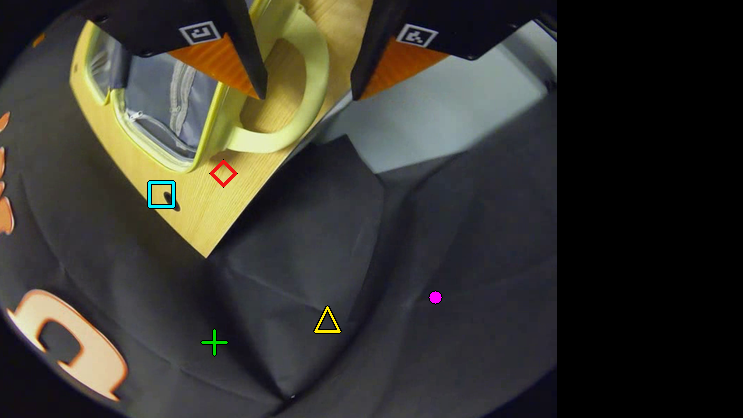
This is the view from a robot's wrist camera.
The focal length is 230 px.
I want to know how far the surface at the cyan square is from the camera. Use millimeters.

332mm

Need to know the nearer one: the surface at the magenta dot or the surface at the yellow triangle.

the surface at the magenta dot

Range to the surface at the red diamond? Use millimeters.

207mm

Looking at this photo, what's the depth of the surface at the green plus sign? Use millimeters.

310mm

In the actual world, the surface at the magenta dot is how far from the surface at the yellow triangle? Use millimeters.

222mm

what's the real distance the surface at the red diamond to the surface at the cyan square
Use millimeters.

188mm

